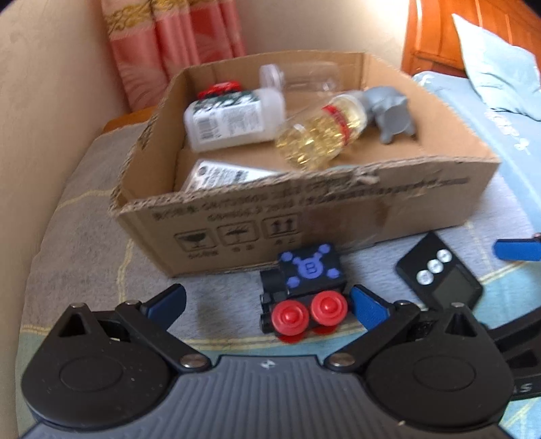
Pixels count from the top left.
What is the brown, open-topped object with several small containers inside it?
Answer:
It is a box, possibly made of cardboard or wood.
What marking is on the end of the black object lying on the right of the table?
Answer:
Two white round spots
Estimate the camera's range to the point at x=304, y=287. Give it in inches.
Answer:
about 5.2 inches
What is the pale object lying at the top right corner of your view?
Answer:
It looks like a light blue pillow on a bed.
